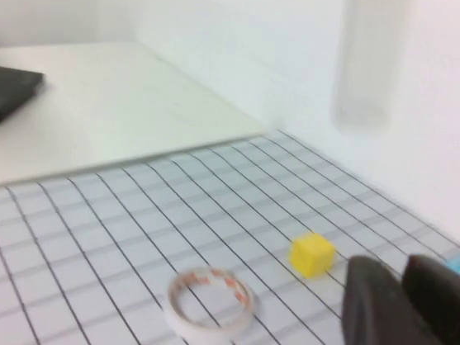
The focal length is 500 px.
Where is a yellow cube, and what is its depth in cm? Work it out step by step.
Pixel: (312, 256)
Opposite edges: (294, 240), (328, 268)
Span in pixels = sqrt((328 - 294)^2 + (268 - 240)^2) = 44 px
Actual span ≈ 5.1 cm
Distance from the camera = focal length * actual span / span in pixels = 500 * 5.1 / 44 = 58.0 cm
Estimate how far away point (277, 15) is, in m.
0.894
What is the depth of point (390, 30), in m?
0.716
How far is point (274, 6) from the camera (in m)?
0.897
